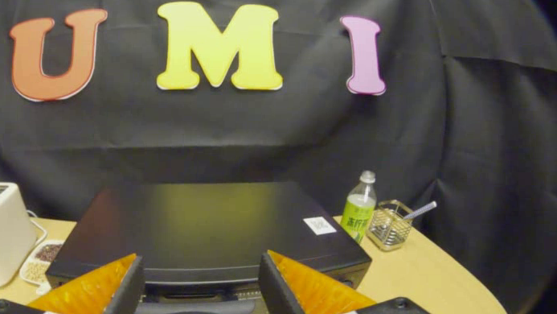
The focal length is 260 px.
Input: is the camera less than 590 mm away from the black toaster oven at pixel (x=206, y=229)
Output: Yes.
Input: Depth-wise, which is further back, the green bottle at pixel (x=360, y=207) or the spot at (x=244, y=6)?
Output: The spot at (x=244, y=6) is further.
Input: If I'm looking through this camera, how far away is the spot at (x=76, y=99)?
Output: Its depth is about 494 mm.
Input: Where along the depth axis is the spot at (x=170, y=163), counting from the camera?
Output: About 640 mm.
Input: If I'm looking through this camera, how far away is the spot at (x=342, y=123)?
Output: Around 807 mm.
Input: What depth does the camera see the spot at (x=366, y=213) at?
Output: I'd estimate 487 mm.
Input: What is the distance between the camera and the spot at (x=110, y=40)?
Output: Depth: 495 mm.
Input: Checking: how far is the spot at (x=98, y=101) from my camera right now?
Output: Approximately 523 mm.
